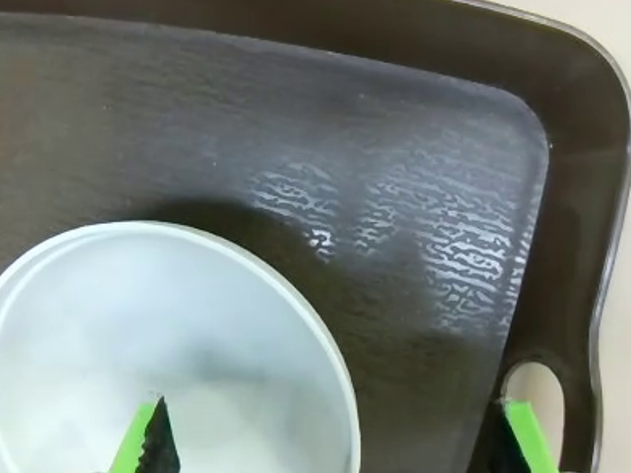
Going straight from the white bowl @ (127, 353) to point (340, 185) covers 8.5 centimetres.
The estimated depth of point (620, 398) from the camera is 18.8 centimetres.
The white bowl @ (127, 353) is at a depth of 17.2 centimetres.
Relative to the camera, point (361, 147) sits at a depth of 18.4 centimetres.
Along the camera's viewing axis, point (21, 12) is 18.8 centimetres out.
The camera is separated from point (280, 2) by 17.4 centimetres.
